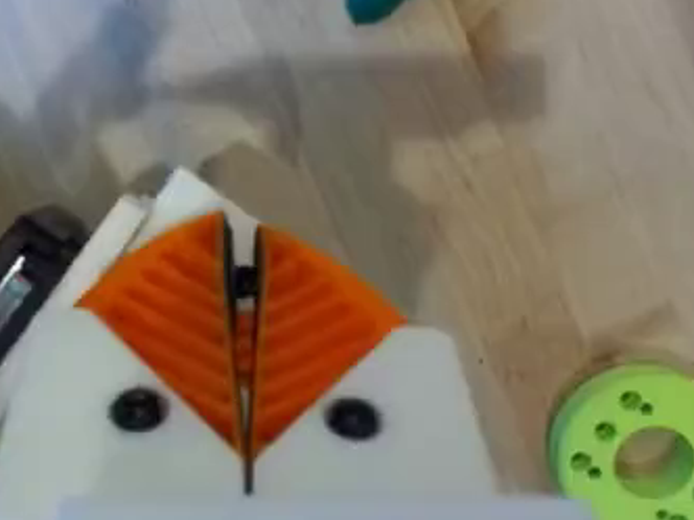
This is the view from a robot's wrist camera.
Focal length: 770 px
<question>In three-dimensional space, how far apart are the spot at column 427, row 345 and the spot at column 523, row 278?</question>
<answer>25.1 centimetres</answer>
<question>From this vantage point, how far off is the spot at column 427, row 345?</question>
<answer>15.3 centimetres</answer>
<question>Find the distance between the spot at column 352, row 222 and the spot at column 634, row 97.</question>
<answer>14.4 centimetres</answer>
